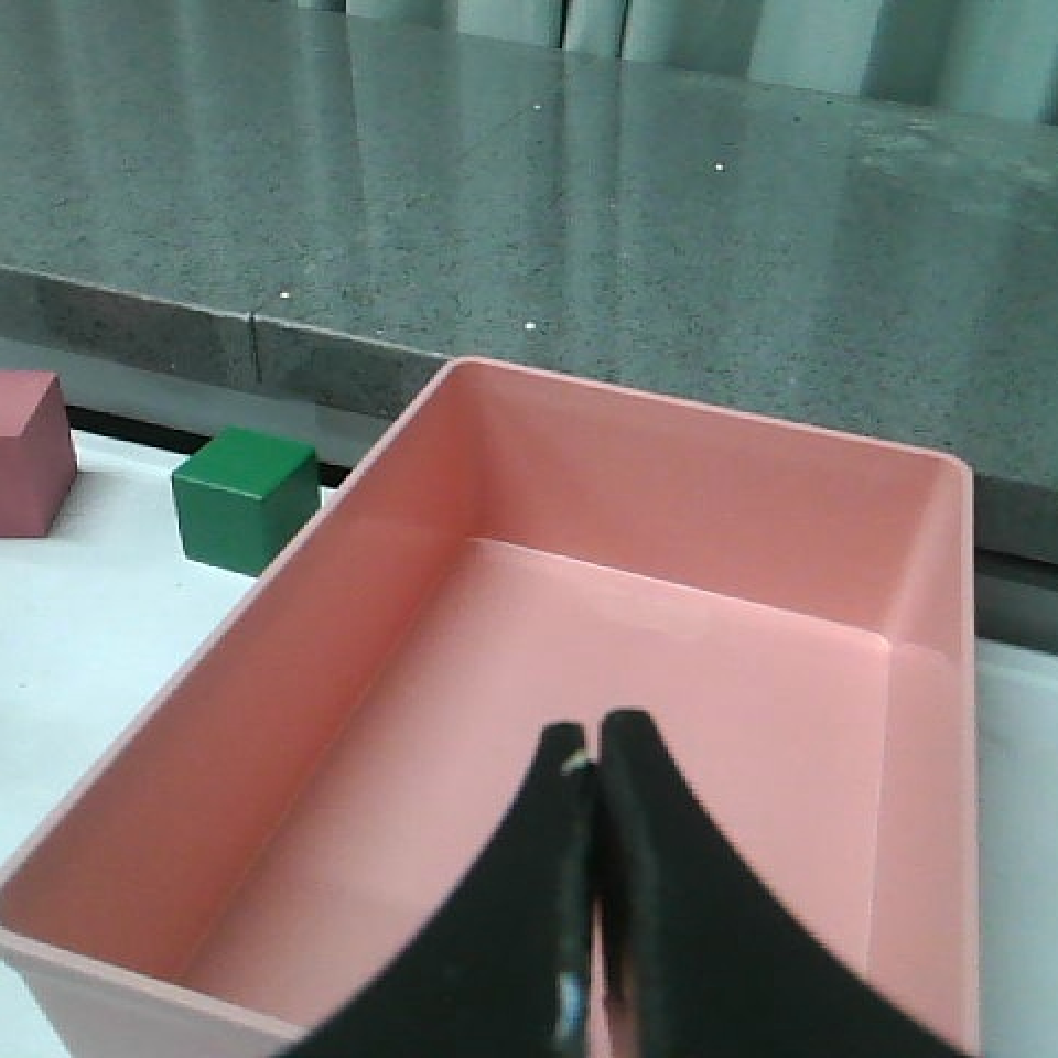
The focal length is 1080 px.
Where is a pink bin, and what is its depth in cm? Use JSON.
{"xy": [556, 549], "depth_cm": 53.3}
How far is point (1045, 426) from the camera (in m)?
0.508
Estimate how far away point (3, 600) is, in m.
0.490
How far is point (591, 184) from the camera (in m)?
0.734
